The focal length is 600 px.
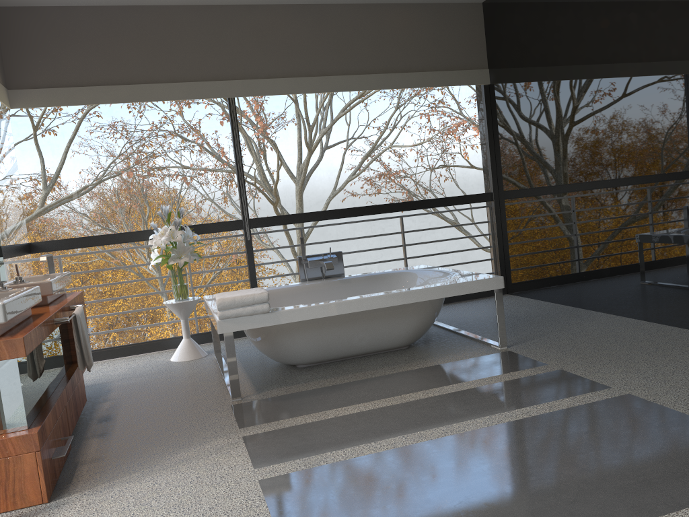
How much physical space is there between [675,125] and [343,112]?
1483 cm

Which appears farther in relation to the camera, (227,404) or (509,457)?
(227,404)

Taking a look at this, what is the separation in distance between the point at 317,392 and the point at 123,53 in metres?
3.41

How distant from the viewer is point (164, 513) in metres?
2.29

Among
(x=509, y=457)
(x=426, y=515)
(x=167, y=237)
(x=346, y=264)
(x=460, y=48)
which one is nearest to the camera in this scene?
(x=426, y=515)

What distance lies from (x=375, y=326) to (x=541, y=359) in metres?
1.10

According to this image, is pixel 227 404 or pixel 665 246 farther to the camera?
pixel 665 246

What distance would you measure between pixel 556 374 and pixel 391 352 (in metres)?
1.27

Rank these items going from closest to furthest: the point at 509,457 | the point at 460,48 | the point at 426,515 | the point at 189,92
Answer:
the point at 426,515 < the point at 509,457 < the point at 189,92 < the point at 460,48

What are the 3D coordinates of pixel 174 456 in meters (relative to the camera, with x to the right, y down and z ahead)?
(-0.81, 0.97, 2.85)

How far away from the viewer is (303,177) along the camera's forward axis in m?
18.5

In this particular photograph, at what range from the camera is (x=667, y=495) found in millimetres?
2034

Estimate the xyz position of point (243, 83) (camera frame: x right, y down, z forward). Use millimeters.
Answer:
(-909, -1529, 5390)

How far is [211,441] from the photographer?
2.99 m

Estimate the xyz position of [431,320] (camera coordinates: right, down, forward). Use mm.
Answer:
(635, 492, 4348)

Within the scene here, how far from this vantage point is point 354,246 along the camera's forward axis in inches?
292

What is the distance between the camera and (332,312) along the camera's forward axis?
3764 millimetres

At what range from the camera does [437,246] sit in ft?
25.9

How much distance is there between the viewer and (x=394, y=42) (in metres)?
5.80

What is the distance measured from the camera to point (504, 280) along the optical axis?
6271 mm

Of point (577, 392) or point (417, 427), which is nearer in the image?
point (417, 427)

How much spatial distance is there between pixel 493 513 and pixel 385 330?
85.9 inches

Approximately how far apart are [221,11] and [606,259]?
393 cm
